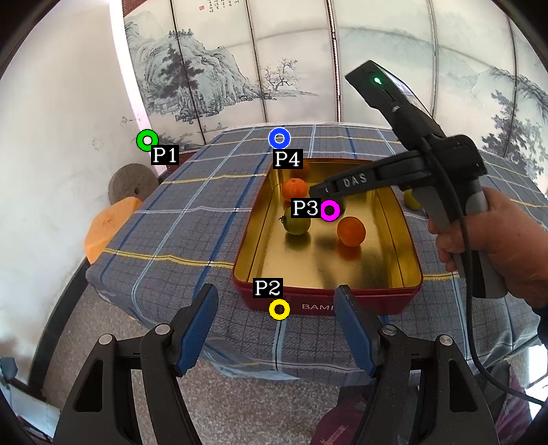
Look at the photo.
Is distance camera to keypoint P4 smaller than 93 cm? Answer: Yes
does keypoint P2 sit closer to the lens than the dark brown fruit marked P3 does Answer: Yes
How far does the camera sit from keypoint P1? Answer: 142.1 cm
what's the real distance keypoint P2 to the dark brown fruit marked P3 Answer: 15.7 cm
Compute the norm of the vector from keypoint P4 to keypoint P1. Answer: 148.5 cm
